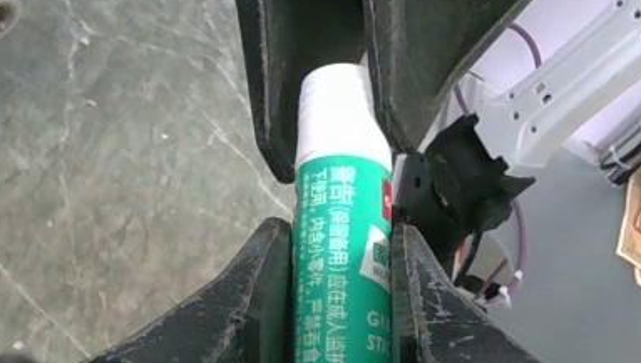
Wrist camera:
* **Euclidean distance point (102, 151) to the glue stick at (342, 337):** 532 mm.
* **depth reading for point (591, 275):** 789 mm.
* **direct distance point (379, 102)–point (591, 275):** 718 mm.
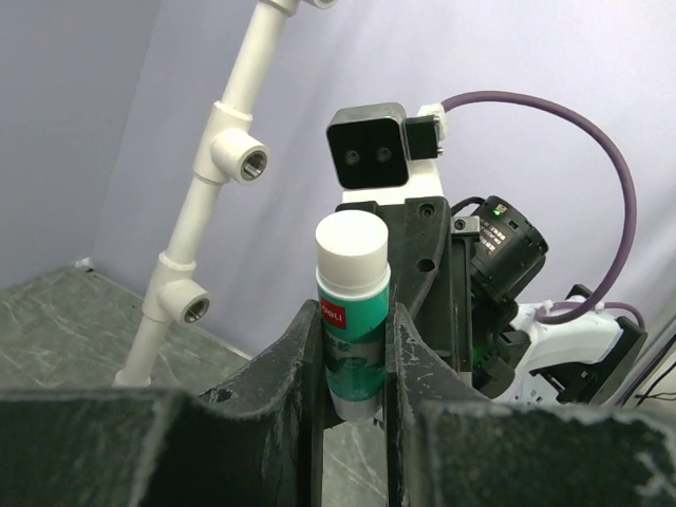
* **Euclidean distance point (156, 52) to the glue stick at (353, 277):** 846 mm.
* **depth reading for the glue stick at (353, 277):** 108 mm.
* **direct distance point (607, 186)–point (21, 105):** 898 mm.
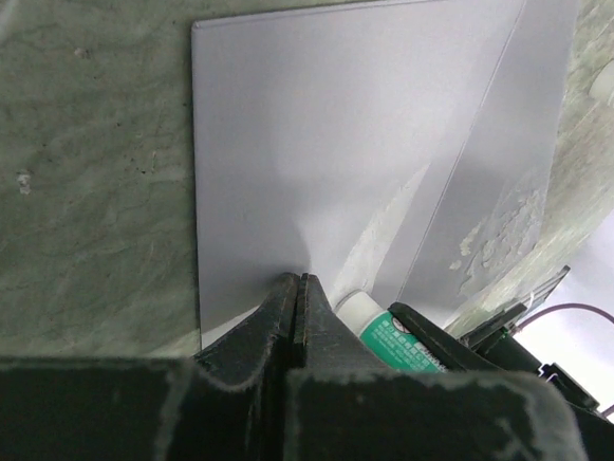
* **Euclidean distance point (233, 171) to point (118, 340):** 53 mm.
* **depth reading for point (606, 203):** 544 mm.
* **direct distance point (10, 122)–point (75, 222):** 23 mm.
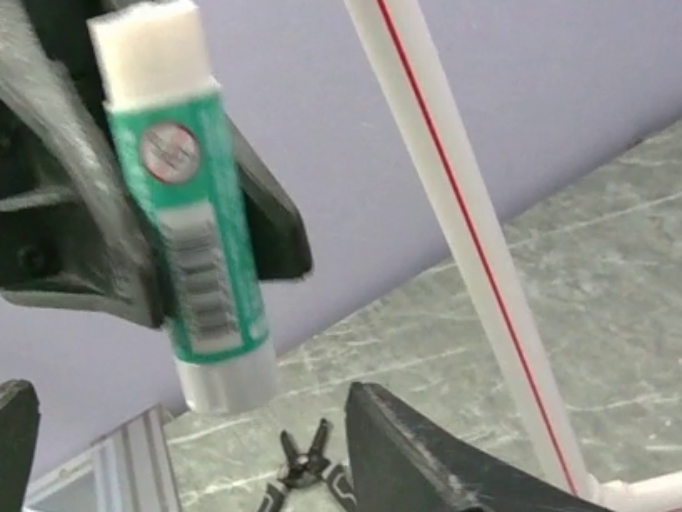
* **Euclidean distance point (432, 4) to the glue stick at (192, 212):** 644 mm.
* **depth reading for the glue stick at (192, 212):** 123 mm.
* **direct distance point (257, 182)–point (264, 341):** 30 mm.
